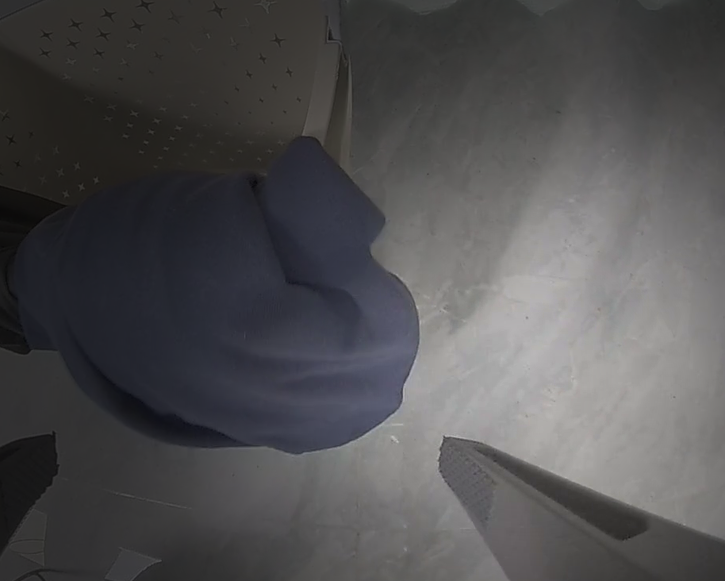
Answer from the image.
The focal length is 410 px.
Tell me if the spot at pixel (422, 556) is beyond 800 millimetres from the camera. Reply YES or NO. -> NO
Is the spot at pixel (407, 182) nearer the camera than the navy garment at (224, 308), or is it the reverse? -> navy garment at (224, 308)
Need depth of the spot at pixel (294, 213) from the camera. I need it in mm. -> 126
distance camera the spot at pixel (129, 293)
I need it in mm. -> 122
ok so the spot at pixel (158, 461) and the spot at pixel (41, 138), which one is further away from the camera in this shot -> spot at pixel (158, 461)
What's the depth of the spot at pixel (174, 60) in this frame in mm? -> 320
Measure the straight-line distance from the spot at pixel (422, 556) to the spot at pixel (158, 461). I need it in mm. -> 324
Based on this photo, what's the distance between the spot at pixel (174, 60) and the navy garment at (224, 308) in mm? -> 318
